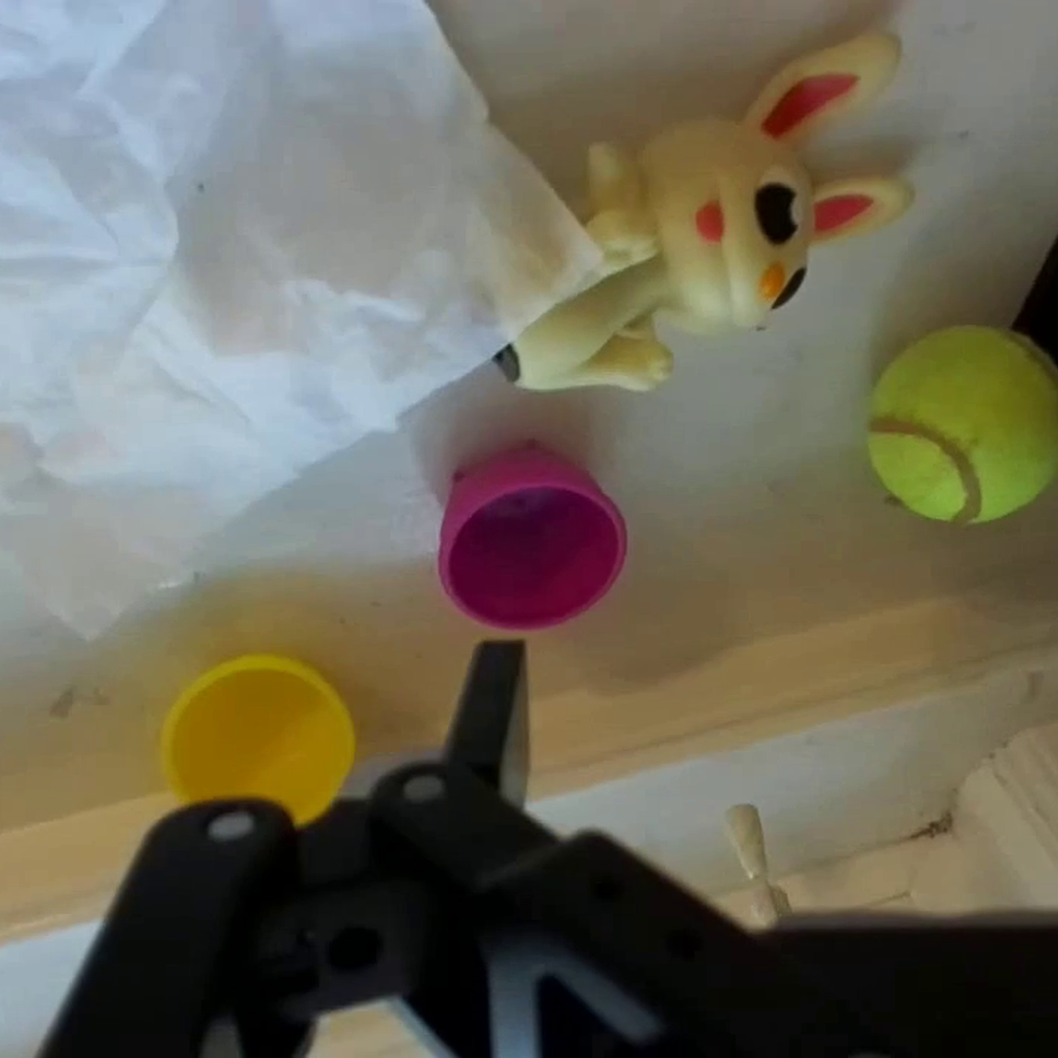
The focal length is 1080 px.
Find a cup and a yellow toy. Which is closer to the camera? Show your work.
Cup: at (531, 556), depth ≈ 36.9 cm
Yellow toy: at (707, 210), depth ≈ 27.7 cm
Comparison: 27.7 < 36.9
Closer to the camera: yellow toy
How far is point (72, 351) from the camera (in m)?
0.30
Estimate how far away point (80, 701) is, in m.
0.37
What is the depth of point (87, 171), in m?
0.27
